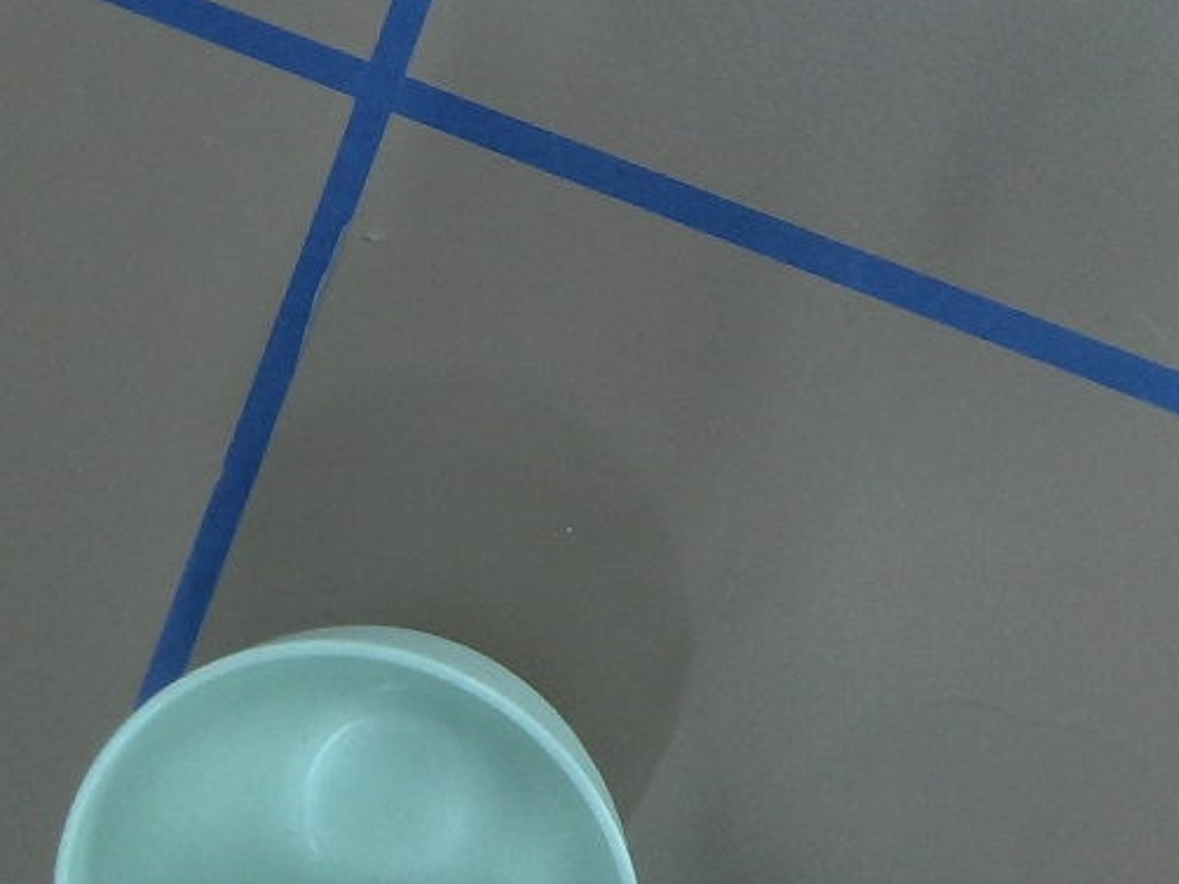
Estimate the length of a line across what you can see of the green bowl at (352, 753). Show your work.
Real size ≈ 10.7 cm
Opposite edges: (101, 755), (584, 755)
Size in pixels = 584 − 101 = 483 px
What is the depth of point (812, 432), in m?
0.277
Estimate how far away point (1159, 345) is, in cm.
26.8
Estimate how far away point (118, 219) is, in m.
0.288
